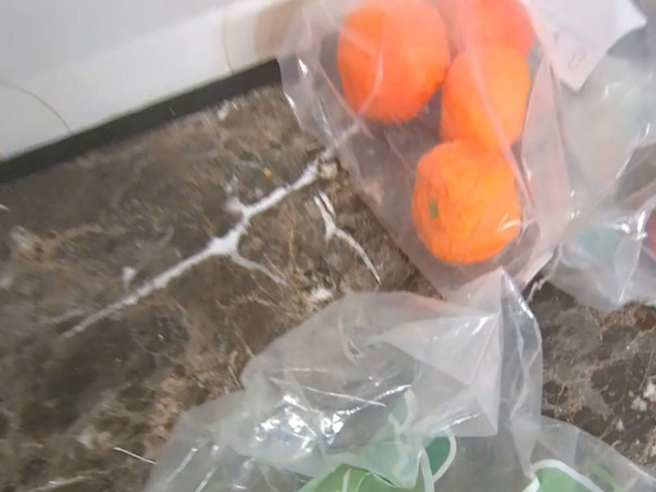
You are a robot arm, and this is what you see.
Input: Is the breadth of the orange seen at (393, 46) smaller than 10 cm? Write 1 for yes and 0 for no.
Output: 1
Input: What's the camera depth reading for the orange seen at (393, 46)?
Output: approximately 26.5 cm
